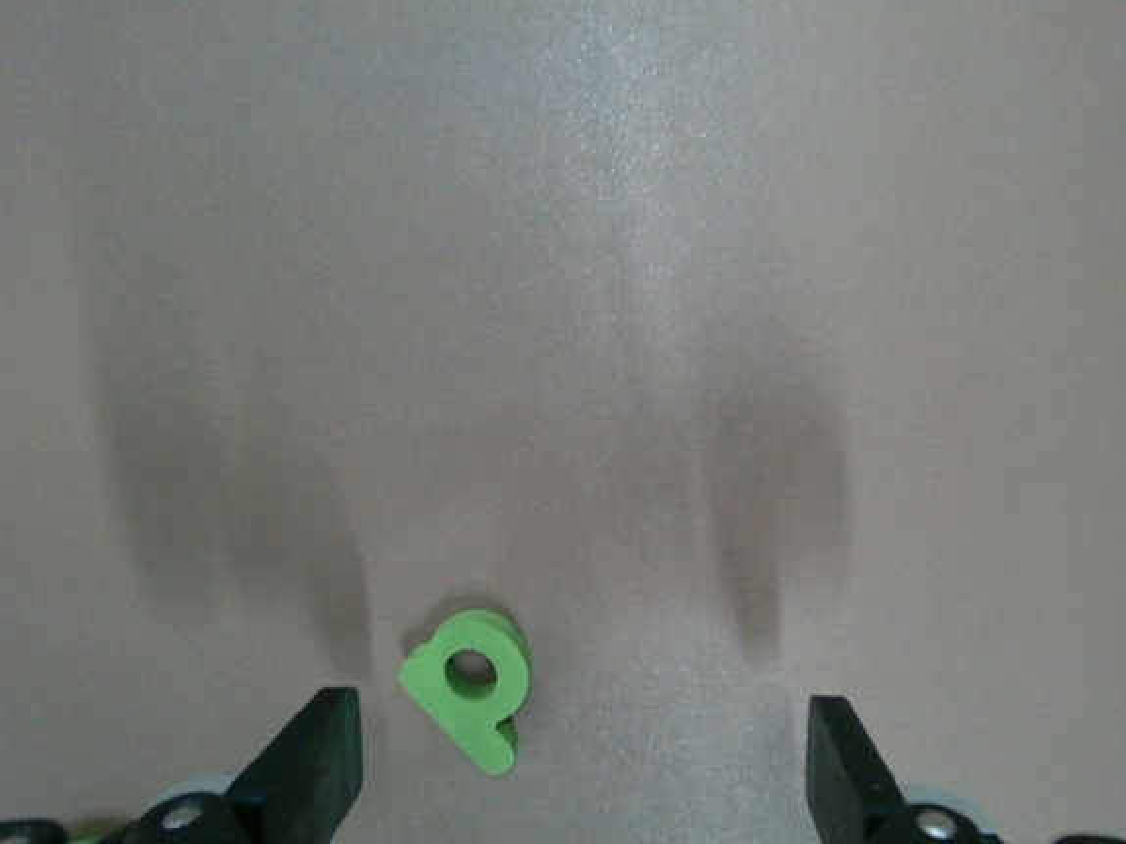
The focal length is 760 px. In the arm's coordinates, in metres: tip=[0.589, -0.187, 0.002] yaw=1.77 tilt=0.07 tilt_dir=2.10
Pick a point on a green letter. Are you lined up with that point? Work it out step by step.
Green letter: pixel (473, 687)
Going straight down, the gripper lands at: (586, 719)
Gap right in the image ≈ -0.025 m
Gap up in the image ≈ 0.008 m
Image right, in the arm's axes = (cos(yaw), sin(yaw)) = (cos(1.77), sin(1.77)) = (-0.198, 0.980)
Image up, in the arm's axes = (-sin(yaw), cos(yaw)) = (-0.980, -0.198)
Move = gap right × image right + gap up × image up = -0.025 × (-0.198, 0.980) + 0.008 × (-0.980, -0.198) = (-0.003, -0.026) m
Target = tip + move = (0.589, -0.187) + (-0.003, -0.026) = (0.586, -0.213) m
Length of the move = √((-0.003)² + (-0.026)²) = 0.026 m
Lined up (within 0.02 m)? 0.026 ≥ 0.02, so no
